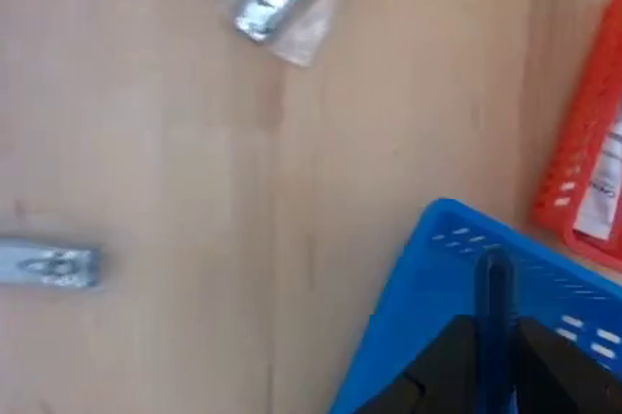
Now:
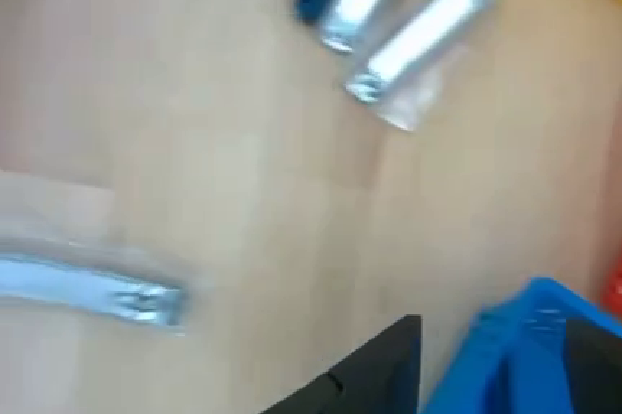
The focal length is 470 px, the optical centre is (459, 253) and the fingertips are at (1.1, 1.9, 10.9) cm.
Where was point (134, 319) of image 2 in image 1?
[50, 284]
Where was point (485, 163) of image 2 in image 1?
[394, 92]
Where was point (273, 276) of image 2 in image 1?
[188, 229]
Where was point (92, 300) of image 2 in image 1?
[4, 270]
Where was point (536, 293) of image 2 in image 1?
[438, 213]
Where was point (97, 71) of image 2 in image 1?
out of view
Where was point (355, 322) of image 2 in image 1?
[283, 267]
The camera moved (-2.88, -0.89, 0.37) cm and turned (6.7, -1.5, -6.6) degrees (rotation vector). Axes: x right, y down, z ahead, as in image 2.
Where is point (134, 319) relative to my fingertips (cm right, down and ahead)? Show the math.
Same point in image 1: (50, 284)
Lens distortion: small
Without the rotation = (50, 284) rotated by (-6.7, 1.5, 6.6) degrees = (64, 292)
Parallax in x = 64 - 134 = -70 px
Pixels from centre = 64 - 459 = -395 px
Depth = (focal length · move right - pixels from centre · move ahead) / parallax = (470 · (-2.88) - (-395) · 0.37) / (-70) = (-1353.6 - (-146.15)) / (-70) = -1207.45 / (-70) = 17.2 cm
Right of the camera = (x - centre x) · depth / focal length = (134 - 459) · 17.2 / 470 = -11.9 cm
Down from the camera = (y - centre y) · depth / focal length = (319 - 253) · 17.2 / 470 = 2.4 cm
Offset = (right, down, depth) - fingertips = (-11.9, 2.4, 17.2) - (1.1, 1.9, 10.9) = (-13.0, 0.5, 6.3) cm
Between the fingers? no
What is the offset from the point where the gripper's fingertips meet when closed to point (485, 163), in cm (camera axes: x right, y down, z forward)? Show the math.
Same point in image 1: (394, 92)
Lens distortion: small
Without the rotation = (394, 92) rotated by (-6.7, 1.5, 6.6) degrees = (424, 146)
Parallax in x = 424 - 485 = -61 px
Pixels from centre = 424 - 459 = -35 px
Depth = (focal length · move right - pixels from centre · move ahead) / parallax = (470 · (-2.88) - (-35) · 0.37) / (-61) = (-1353.6 - (-12.95)) / (-61) = -1340.65 / (-61) = 22.0 cm
Right of the camera = (x - centre x) · depth / focal length = (485 - 459) · 22.0 / 470 = 1.2 cm
Down from the camera = (y - centre y) · depth / focal length = (163 - 253) · 22.0 / 470 = -4.2 cm
Offset = (right, down, depth) - fingertips = (1.2, -4.2, 22.0) - (1.1, 1.9, 10.9) = (0.1, -6.1, 11.1) cm
Between the fingers? no
